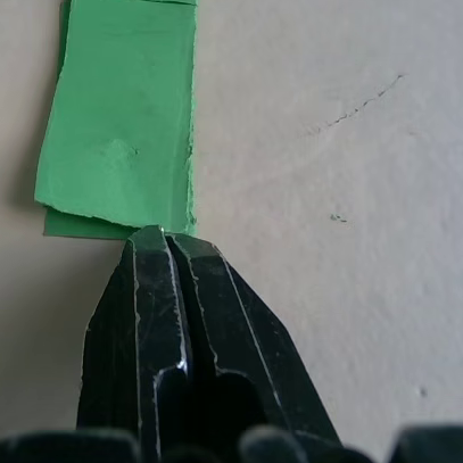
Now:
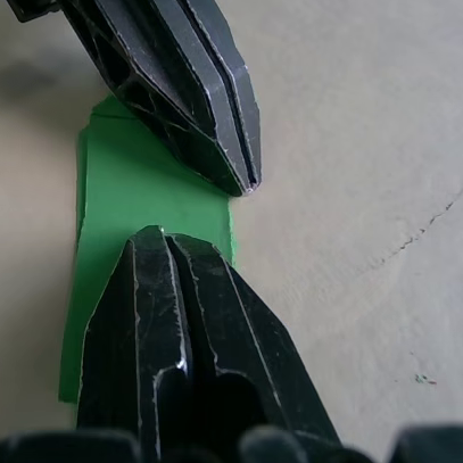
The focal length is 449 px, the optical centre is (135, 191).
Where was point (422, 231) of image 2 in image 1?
[356, 110]
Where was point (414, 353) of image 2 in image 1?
[334, 199]
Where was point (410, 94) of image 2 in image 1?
[364, 1]
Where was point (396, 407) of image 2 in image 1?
[312, 236]
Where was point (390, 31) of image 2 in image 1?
out of view
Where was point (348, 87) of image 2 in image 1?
out of view
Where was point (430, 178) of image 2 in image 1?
[370, 69]
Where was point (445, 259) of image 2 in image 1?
[371, 133]
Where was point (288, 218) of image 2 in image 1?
[242, 88]
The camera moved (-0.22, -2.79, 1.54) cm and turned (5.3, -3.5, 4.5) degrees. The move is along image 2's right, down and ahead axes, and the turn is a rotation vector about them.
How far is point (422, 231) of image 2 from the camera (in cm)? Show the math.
In image 1: (356, 110)
Lens distortion: small
Corrected for the turn = (356, 110) rotated by (-5.3, 3.5, -4.5) degrees = (382, 132)
Shift in y = 132 − 231 = -99 px
Pixels from centre = 132 − 191 = -59 px
Depth = (focal length × move down − pixels from centre × move ahead) ÷ shift = (449 × (-2.79) − (-59) × 1.54) ÷ (-99) = (-1252.71 − (-90.86)) ÷ (-99) = -1161.85 ÷ (-99) = 11.7 cm
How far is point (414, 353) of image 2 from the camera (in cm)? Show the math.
In image 1: (334, 199)
Lens distortion: small
Corrected for the turn = (334, 199) rotated by (-5.3, 3.5, -4.5) degrees = (370, 224)
Shift in y = 224 − 353 = -129 px
Pixels from centre = 224 − 191 = 33 px
Depth = (focal length × move down − pixels from centre × move ahead) ÷ shift = (449 × (-2.79) − 33 × 1.54) ÷ (-129) = (-1252.71 − 50.82) ÷ (-129) = -1303.53 ÷ (-129) = 10.1 cm
